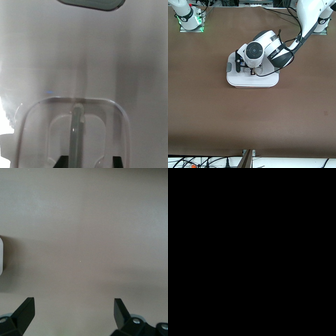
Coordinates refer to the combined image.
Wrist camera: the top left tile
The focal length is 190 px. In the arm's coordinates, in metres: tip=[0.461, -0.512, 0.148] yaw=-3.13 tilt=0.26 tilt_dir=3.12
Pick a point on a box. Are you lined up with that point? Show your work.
Box: at (139, 66)
Where the gripper would land: (87, 161)
Error right in the image ≈ 0.043 m
Error up in the image ≈ 0.088 m
Image right, in the arm's axes = (cos(yaw), sin(yaw)) = (cos(-3.13), sin(-3.13)) = (-1.000, -0.012)
Image up, in the arm's axes = (-sin(yaw), cos(yaw)) = (0.012, -1.000)
Move = error right × image right + error up × image up = 0.043 × (-1.000, -0.012) + 0.088 × (0.012, -1.000) = (-0.042, -0.089) m
Goal = tip + move = (0.461, -0.512) + (-0.042, -0.089) = (0.419, -0.601) m
Length of the move = √((-0.042)² + (-0.089)²) = 0.098 m
Lined up (within 0.02 m)? 0.098 ≥ 0.02, so no
